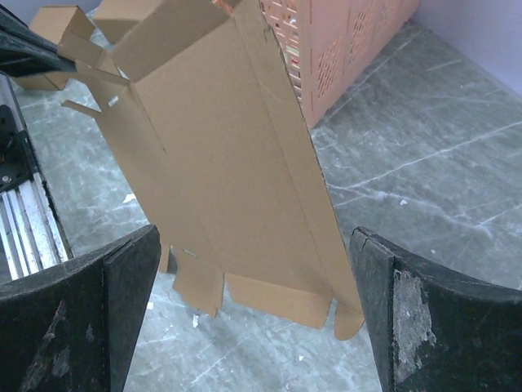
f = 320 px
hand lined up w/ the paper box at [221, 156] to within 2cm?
no
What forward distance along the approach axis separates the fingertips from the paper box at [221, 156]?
8.7cm
